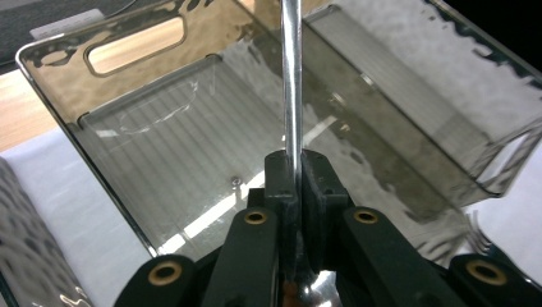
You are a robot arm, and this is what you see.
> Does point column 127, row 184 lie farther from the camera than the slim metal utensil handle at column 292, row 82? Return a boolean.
True
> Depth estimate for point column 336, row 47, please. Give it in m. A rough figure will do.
About 0.33 meters
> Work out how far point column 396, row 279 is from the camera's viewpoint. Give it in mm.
About 49 millimeters
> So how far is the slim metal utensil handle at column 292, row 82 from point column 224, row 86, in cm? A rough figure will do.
About 19 centimeters
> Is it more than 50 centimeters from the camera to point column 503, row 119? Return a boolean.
False
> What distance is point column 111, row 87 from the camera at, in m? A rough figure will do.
About 0.23 meters
